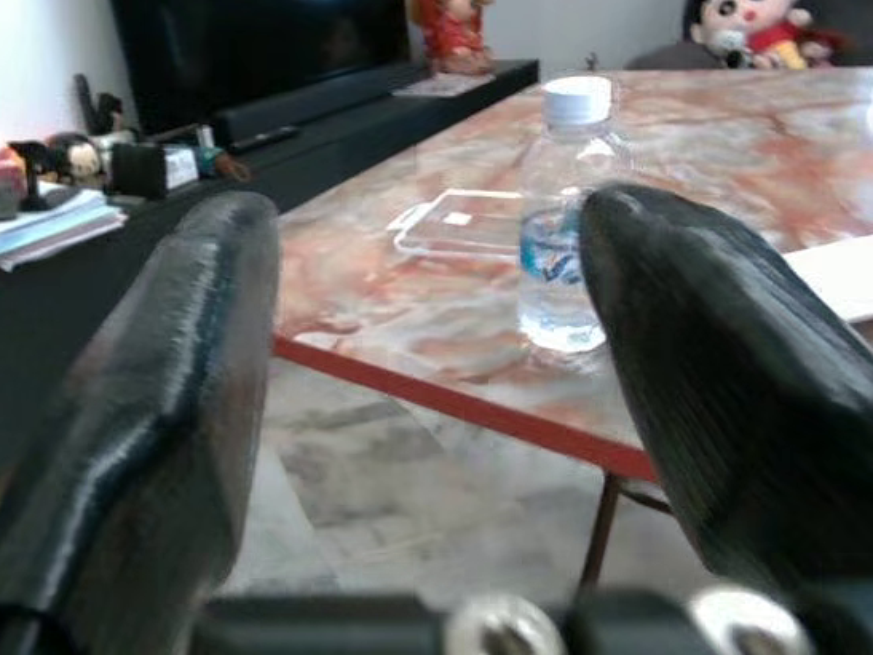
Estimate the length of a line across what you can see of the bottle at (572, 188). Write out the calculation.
Physical size ≈ 13.8 cm
Edges: (547, 349), (591, 76)
Size in pixels = √((591 − 547)² + (349 − 76)²) = 277 px
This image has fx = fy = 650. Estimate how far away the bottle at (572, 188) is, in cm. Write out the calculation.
Depth = focal length × physical size / size in pixels = 650 × 13.8 / 277 = 32.4 cm
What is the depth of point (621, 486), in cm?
77.1
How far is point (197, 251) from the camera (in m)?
0.071
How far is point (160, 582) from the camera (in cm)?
6.3
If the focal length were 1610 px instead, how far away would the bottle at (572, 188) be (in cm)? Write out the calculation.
Depth = focal length × physical size / size in pixels = 1610 × 13.8 / 277 = 80.2 cm
